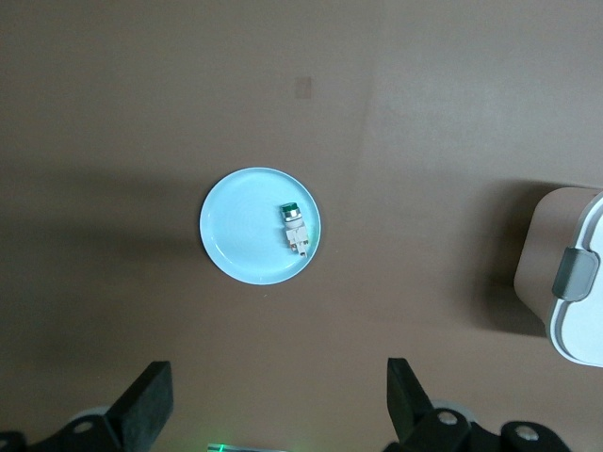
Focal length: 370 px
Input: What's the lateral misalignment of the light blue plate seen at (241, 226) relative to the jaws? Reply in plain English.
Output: The sideways correction needed to align the end effector with the light blue plate seen at (241, 226) is 88mm to the left.
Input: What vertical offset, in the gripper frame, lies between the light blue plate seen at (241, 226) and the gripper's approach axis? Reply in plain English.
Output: In the wrist camera image, the vertical offset of the light blue plate seen at (241, 226) from the gripper's pointing line is 32mm up.
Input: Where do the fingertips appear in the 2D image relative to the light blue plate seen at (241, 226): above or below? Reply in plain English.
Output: In the 2D image, the fingertips are below the light blue plate seen at (241, 226).
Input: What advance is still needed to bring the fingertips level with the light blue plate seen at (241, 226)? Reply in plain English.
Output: The fingertips would come level with the light blue plate seen at (241, 226) after a forward move of 410mm.
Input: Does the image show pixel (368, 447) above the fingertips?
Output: No.
